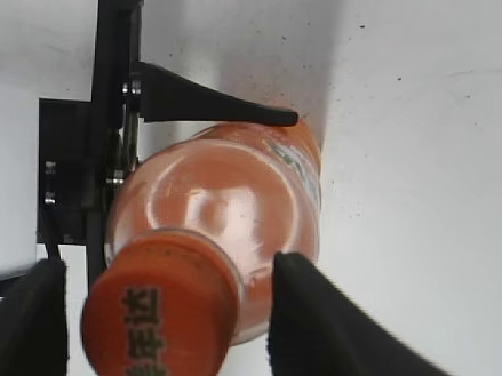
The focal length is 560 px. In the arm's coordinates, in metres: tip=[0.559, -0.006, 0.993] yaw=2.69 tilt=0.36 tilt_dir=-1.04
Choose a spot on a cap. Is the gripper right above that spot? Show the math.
Cap: at (167, 319)
Where the gripper would land: (169, 296)
Error right in the image ≈ 0.005 m
Error up in the image ≈ 0.004 m
Image right, in the arm's axes = (cos(yaw), sin(yaw)) = (cos(2.69), sin(2.69)) = (-0.900, 0.436)
Image up, in the arm's axes = (-sin(yaw), cos(yaw)) = (-0.436, -0.900)
Move = error right × image right + error up × image up = 0.005 × (-0.900, 0.436) + 0.004 × (-0.436, -0.900) = (-0.006, -0.001) m
Target = tip + move = (0.559, -0.006) + (-0.006, -0.001) = (0.553, -0.007) m
Length of the move = √((-0.006)² + (-0.001)²) = 0.006 m
Lined up (within 0.02 m)? 0.006 < 0.02, so yes
